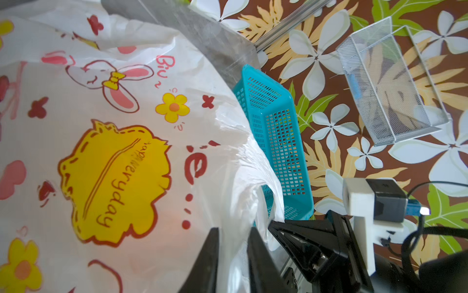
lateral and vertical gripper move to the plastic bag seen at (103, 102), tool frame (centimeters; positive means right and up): [-12.9, 5.0]
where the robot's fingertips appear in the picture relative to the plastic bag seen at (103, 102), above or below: below
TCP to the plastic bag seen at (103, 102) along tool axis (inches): 4.0
